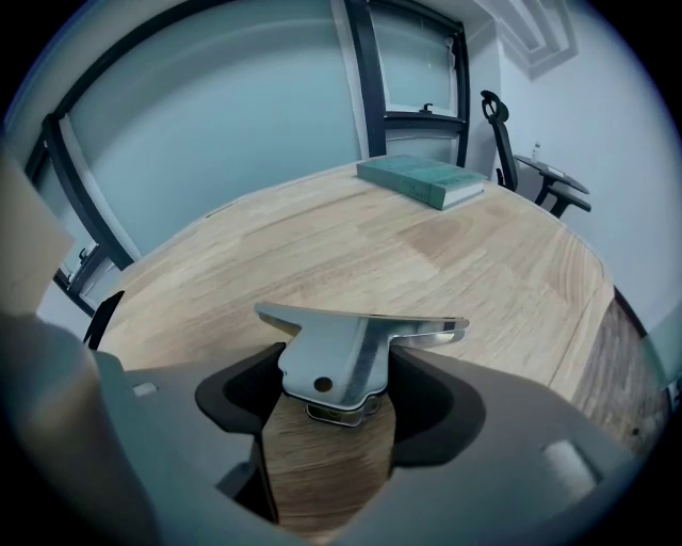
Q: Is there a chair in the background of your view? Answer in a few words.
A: Yes, at the right.
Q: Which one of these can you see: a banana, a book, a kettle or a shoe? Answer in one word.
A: Book
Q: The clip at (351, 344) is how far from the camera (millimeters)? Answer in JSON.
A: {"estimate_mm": 78}
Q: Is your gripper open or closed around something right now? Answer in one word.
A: Closed
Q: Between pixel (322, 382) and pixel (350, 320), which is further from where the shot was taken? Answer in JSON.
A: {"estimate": "pixel (350, 320)"}
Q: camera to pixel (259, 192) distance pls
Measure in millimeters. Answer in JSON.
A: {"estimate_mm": 457}
